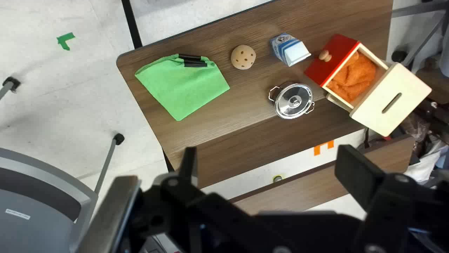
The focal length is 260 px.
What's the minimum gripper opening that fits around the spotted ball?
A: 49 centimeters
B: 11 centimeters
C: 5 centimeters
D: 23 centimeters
C
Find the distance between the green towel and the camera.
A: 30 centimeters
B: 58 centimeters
B
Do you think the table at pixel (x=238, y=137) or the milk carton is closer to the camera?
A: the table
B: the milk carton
B
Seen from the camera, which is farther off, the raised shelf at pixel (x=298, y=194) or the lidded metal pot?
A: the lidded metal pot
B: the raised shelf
B
